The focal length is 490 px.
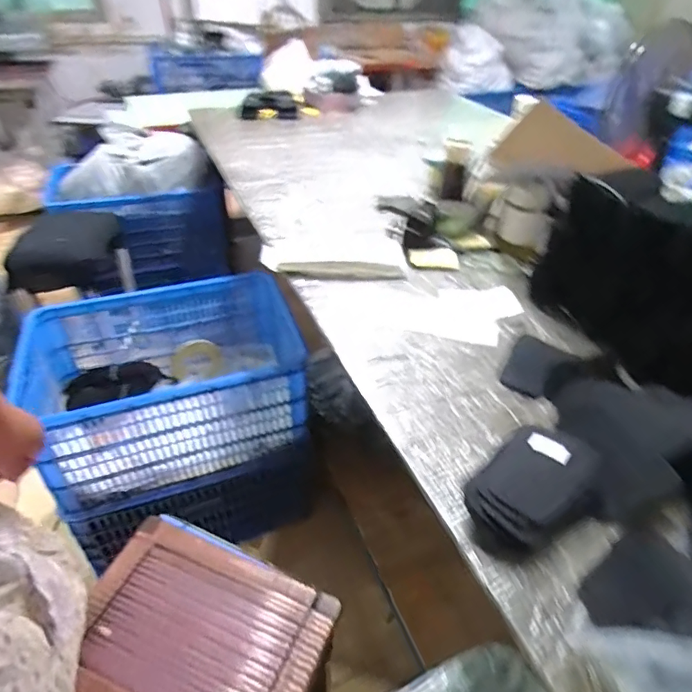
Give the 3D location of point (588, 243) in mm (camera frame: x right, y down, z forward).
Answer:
(417, -177, 832)

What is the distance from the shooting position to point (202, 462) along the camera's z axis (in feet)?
3.786

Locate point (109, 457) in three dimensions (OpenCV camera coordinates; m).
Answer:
(-0.492, 0.230, 1.039)

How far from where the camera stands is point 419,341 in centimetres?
84.4

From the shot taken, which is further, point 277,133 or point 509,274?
point 277,133

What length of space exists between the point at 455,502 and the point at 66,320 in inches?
40.69

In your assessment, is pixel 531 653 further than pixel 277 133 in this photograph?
No

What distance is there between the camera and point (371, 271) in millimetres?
1012

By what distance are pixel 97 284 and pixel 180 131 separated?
0.676 m

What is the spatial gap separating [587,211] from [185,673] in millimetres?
903

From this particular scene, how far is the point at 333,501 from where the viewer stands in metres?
1.287

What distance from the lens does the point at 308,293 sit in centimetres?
95.4

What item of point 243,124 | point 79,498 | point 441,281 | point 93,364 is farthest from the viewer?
point 243,124

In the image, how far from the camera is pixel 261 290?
137.8 cm

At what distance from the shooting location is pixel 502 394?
0.752 m

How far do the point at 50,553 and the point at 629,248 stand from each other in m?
0.911

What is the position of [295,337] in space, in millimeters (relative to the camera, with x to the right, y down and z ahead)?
(-150, -27, 1472)

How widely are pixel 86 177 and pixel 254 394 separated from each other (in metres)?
1.187

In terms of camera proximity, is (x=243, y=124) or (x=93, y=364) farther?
(x=243, y=124)

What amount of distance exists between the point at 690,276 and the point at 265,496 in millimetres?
1020

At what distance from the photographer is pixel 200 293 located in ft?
4.260

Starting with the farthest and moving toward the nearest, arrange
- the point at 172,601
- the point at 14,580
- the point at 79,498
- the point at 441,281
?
the point at 79,498 > the point at 441,281 > the point at 172,601 > the point at 14,580

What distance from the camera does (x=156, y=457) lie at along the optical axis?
109.3 centimetres
